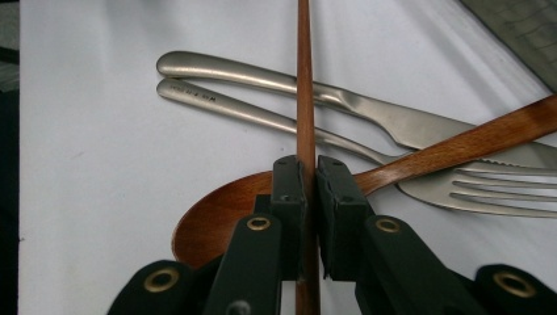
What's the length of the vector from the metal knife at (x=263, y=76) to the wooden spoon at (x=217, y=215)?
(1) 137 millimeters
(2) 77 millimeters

2

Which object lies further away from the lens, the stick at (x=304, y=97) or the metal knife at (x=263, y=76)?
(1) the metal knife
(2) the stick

1

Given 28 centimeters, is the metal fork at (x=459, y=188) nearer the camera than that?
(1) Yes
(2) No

1

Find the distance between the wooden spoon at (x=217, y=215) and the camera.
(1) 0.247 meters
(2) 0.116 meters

2

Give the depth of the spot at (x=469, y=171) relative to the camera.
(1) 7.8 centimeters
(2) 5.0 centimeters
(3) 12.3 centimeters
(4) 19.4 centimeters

3

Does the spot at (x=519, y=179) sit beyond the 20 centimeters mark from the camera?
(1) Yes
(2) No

2

